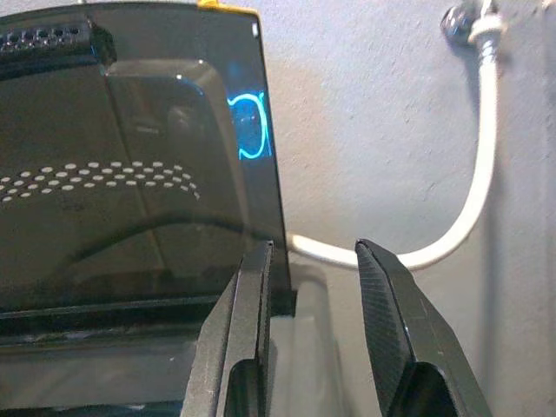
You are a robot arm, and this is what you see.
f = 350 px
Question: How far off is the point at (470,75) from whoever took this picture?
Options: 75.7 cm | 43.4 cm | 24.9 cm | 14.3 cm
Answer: 43.4 cm

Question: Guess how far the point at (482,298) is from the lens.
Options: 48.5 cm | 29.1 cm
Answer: 48.5 cm

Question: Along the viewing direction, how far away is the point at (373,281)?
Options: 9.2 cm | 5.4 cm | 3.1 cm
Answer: 9.2 cm

